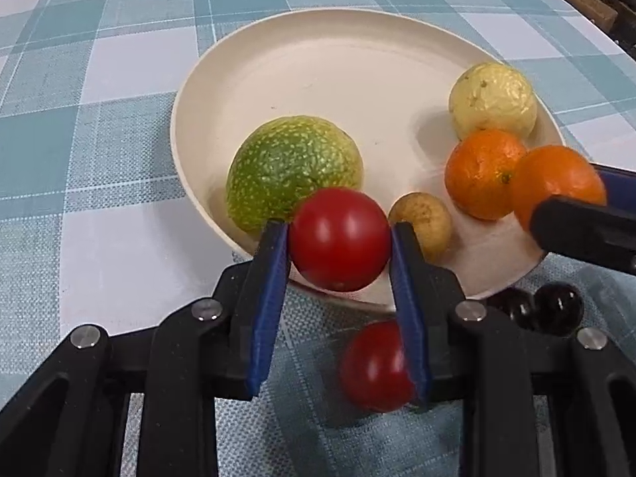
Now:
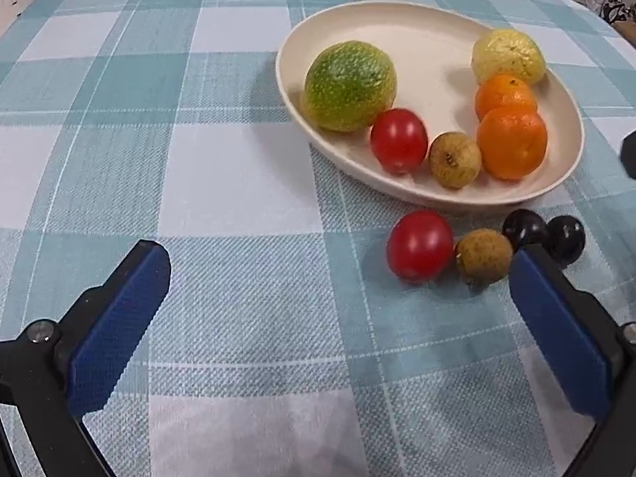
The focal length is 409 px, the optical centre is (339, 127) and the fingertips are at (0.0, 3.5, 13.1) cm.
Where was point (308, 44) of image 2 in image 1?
[218, 82]
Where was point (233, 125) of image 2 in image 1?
[131, 208]
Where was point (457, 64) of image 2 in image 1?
[407, 81]
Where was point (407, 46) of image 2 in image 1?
[344, 65]
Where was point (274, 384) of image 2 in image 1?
out of view
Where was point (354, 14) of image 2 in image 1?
[276, 32]
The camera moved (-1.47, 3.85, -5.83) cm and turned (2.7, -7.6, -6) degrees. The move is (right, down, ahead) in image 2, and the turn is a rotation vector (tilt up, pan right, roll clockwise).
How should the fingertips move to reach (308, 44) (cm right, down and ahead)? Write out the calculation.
Match in image 1: (218, 82)
Lens distortion: small
Corrected for the turn = (218, 82) rotated by (-2.7, 7.6, 6) degrees = (280, 93)
Parallax in y = 93 - 44 = 49 px
Pixels from centre = 93 - 127 = -34 px
Depth = (focal length × move down - pixels from centre × move ahead) / parallax = (409 × 3.85 - (-34) × (-5.83)) / 49 = (1574.65 - 198.22) / 49 = 1376.43 / 49 = 28.1 cm
Right of the camera = (x - centre x) × depth / focal length = (308 - 339) × 28.1 / 409 = -2.1 cm
Down from the camera = (y - centre y) × depth / focal length = (44 - 127) × 28.1 / 409 = -5.7 cm
From the fingertips = (right, down, depth) - fingertips = (-2.1, -5.7, 28.1) - (0.0, 3.5, 13.1) = (-2.1, -9.2, 15.0) cm
Between the fingers? no
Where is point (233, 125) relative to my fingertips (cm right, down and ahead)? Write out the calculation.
Match in image 1: (131, 208)
Lens distortion: large, but it has little effect on this depth
Corrected for the turn = (131, 208) rotated by (-2.7, 7.6, 6) degrees = (186, 205)
Parallax in y = 205 - 125 = 80 px
Pixels from centre = 205 - 127 = 78 px
Depth = (focal length × move down - pixels from centre × move ahead) / parallax = (409 × 3.85 - 78 × (-5.83)) / 80 = (1574.65 - (-454.74)) / 80 = 2029.39 / 80 = 25.4 cm
Right of the camera ≈ -6.8 cm
Down from the camera ≈ -0.1 cm
From the fingertips = (right, down, depth) - fingertips = (-6.8, -0.1, 25.4) - (0.0, 3.5, 13.1) = (-6.8, -3.6, 12.3) cm
Between the fingers? no
